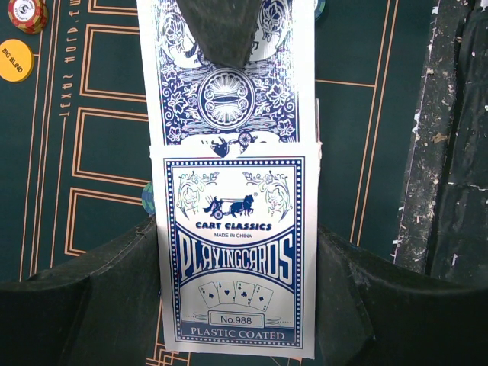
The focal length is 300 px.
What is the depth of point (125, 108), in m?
0.327
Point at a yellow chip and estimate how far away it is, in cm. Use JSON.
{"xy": [16, 53], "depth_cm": 33.9}
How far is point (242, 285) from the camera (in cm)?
11.8
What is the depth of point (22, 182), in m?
0.349
